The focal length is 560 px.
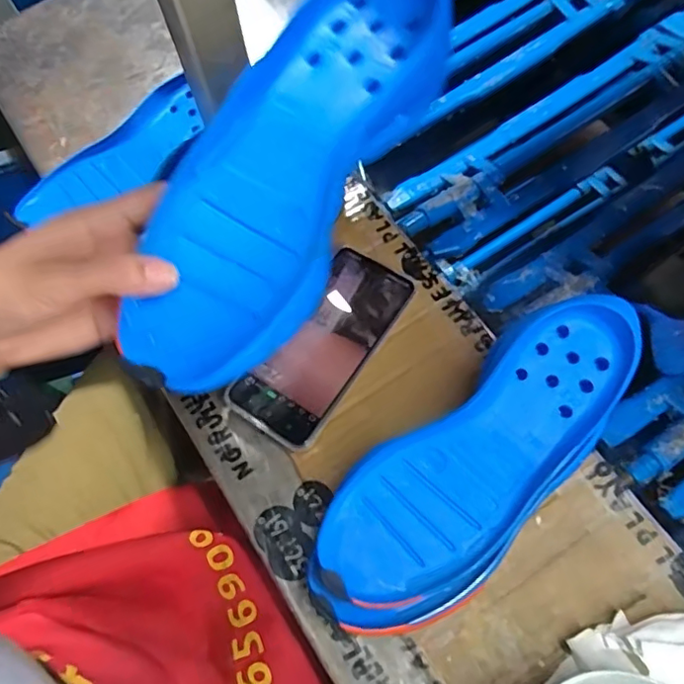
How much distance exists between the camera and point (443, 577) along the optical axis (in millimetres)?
342

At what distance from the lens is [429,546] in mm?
348

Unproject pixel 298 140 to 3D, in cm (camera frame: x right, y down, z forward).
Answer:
(-2.2, -9.7, 27.2)

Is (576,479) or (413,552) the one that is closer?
(413,552)

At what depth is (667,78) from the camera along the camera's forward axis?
0.573 metres

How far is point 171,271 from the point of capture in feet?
0.868

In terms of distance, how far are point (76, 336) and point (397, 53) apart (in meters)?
0.214

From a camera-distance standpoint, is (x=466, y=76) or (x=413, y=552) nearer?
(x=413, y=552)

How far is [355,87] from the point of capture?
0.269 m

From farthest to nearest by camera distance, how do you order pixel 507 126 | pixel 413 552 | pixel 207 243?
1. pixel 507 126
2. pixel 413 552
3. pixel 207 243

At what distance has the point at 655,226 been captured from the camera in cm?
52.1

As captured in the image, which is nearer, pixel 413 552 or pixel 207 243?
pixel 207 243

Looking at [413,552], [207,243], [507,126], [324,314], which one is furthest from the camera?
[507,126]

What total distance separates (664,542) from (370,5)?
37.4 cm

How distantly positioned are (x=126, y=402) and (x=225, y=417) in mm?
204

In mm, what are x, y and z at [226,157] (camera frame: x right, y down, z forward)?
(-58, -91, 276)

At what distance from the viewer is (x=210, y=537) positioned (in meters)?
0.453

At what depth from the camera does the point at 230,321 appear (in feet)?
0.826

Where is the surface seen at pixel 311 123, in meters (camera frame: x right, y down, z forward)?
(-0.015, -0.106, 0.271)

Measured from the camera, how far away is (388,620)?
1.103 feet

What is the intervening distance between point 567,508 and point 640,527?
0.153 ft

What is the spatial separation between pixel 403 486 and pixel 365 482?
25 millimetres

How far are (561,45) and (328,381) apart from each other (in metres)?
0.475
